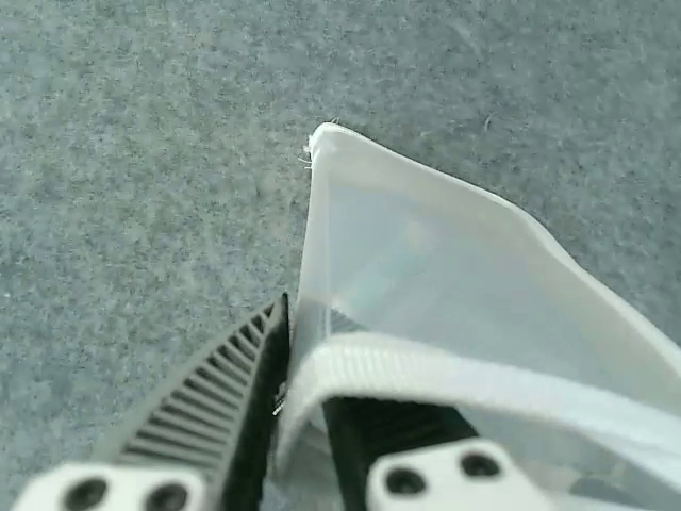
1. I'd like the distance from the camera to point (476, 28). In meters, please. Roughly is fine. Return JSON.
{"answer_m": 0.30}
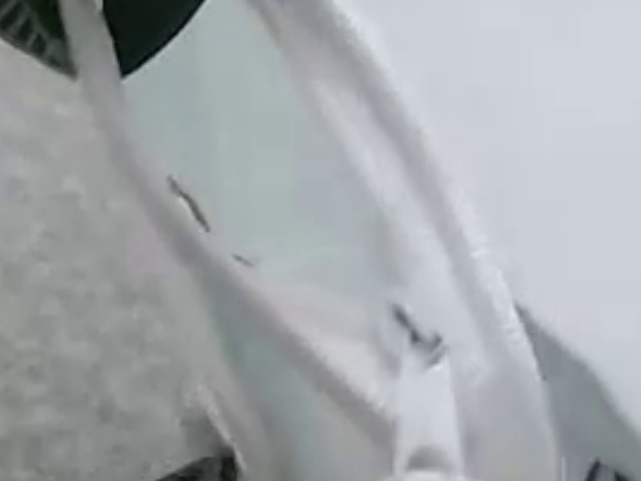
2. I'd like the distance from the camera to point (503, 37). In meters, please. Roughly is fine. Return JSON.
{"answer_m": 0.53}
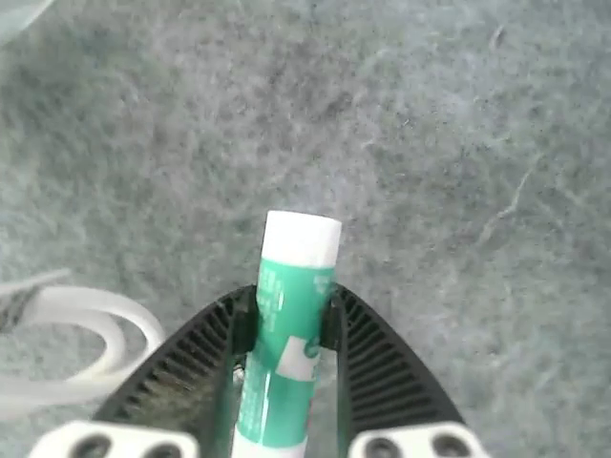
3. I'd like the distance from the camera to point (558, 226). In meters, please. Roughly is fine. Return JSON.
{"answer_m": 0.17}
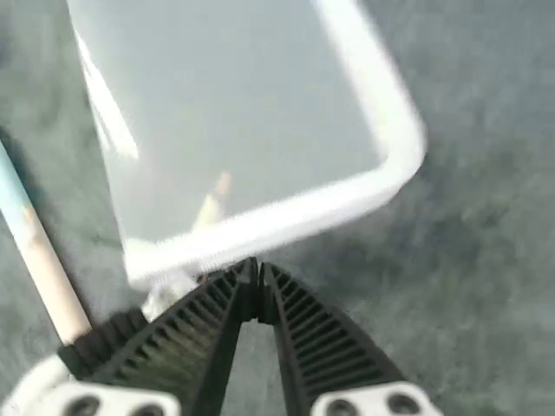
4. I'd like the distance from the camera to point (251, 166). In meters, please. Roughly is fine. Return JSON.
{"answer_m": 0.19}
